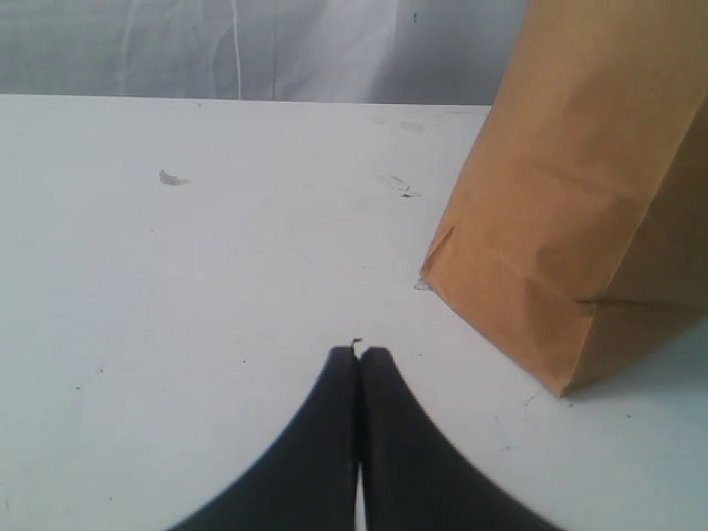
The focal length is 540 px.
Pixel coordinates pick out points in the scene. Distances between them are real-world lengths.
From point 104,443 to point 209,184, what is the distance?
11.18 inches

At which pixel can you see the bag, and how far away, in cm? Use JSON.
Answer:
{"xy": [575, 211], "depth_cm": 29.1}

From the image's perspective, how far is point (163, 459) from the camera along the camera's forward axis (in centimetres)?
28.0

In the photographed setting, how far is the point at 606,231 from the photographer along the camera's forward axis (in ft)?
0.92

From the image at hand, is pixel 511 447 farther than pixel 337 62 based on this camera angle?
No

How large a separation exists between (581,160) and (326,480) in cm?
25.6

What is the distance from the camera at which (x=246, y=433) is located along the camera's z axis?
29.8cm

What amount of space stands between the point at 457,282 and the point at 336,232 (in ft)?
0.42

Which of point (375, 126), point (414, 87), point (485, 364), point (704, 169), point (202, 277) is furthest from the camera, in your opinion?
point (414, 87)

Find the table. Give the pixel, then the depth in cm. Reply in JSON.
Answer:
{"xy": [167, 287], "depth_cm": 38.9}

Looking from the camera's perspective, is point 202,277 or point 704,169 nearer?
point 704,169

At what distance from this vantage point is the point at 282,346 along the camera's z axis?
0.35 m

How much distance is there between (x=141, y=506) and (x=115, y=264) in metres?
0.20

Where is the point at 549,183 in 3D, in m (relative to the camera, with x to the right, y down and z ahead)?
(0.109, -0.032, 0.301)

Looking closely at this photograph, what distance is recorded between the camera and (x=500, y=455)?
0.30 m

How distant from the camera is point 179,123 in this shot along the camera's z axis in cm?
63.2

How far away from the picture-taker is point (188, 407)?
30.7cm

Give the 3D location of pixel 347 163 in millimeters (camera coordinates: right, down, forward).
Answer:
(-4, -85, 593)

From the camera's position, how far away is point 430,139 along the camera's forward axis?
2.207 feet
